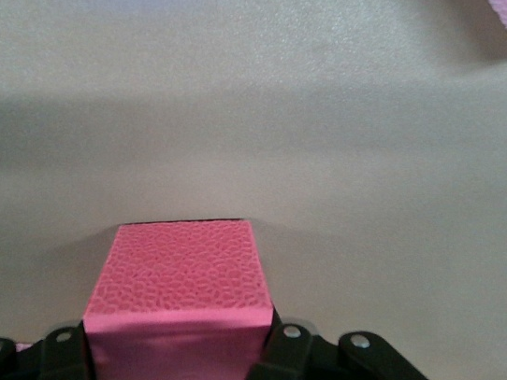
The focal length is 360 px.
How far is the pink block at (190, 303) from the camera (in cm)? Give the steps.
True span ~ 5.7 cm
Endpoints: (89, 303), (270, 303)
Span in pixels = 270 - 89 = 181 px
Distance from the camera = focal length * true span / span in pixels = 360 * 5.7 / 181 = 11.3 cm
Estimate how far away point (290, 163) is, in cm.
16.7
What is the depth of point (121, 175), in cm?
16.2
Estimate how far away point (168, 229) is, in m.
0.16
